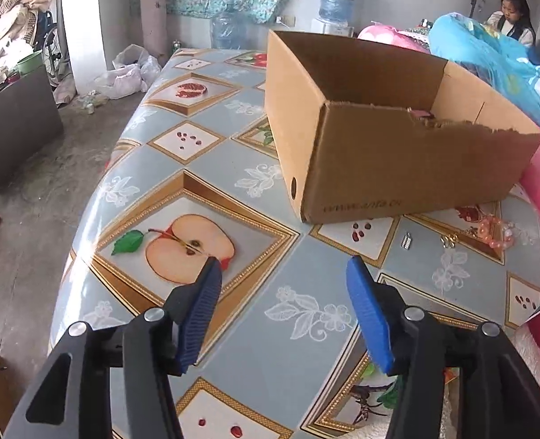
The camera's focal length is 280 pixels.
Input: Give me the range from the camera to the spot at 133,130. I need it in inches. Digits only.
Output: 10.5
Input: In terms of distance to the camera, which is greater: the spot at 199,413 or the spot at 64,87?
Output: spot at 64,87
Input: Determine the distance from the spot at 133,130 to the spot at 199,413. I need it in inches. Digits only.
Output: 10.8
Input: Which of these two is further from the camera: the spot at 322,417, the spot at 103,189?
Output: spot at 103,189
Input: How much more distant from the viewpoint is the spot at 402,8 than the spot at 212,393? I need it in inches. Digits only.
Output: 55.4
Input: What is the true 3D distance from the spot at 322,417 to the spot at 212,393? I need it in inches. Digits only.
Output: 2.5
